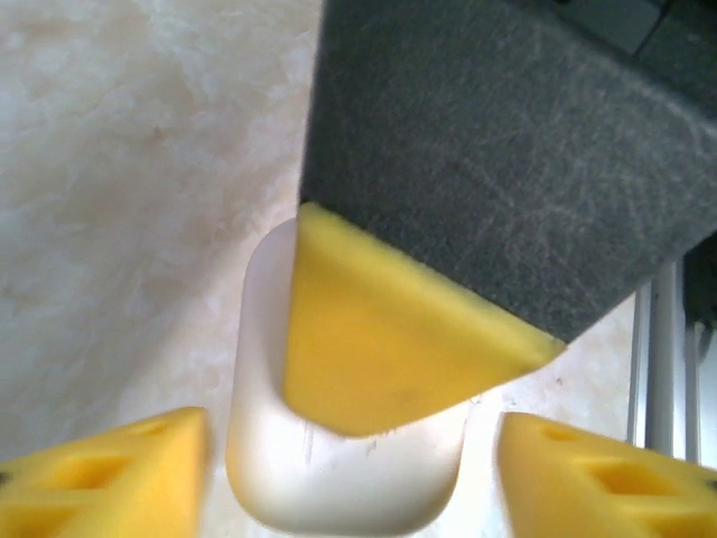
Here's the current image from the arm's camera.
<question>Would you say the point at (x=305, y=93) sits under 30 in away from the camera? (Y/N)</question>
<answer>Y</answer>
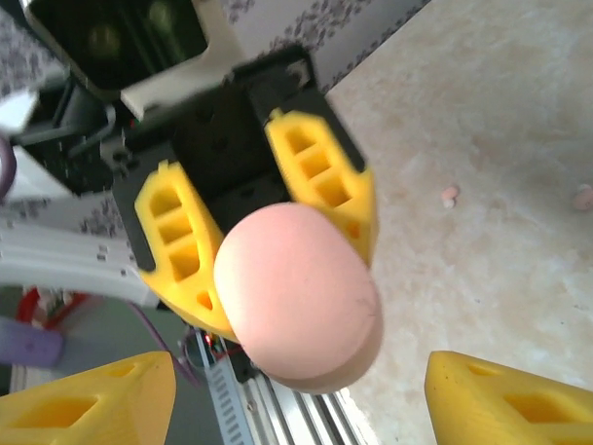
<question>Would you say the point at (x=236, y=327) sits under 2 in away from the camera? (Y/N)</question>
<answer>N</answer>
